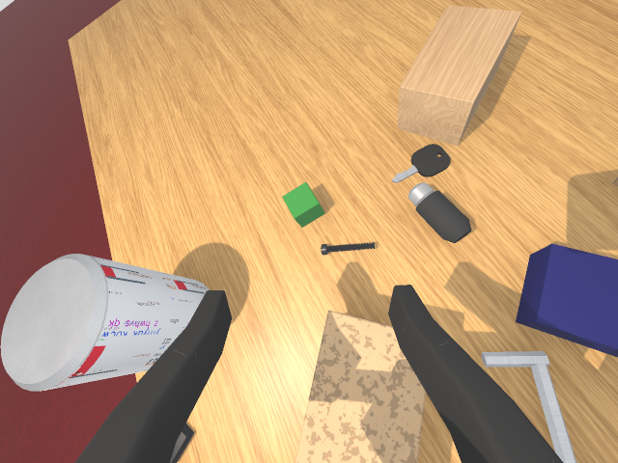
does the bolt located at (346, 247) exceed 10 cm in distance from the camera yep
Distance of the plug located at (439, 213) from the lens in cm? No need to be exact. 19
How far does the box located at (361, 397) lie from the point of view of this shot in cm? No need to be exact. 14
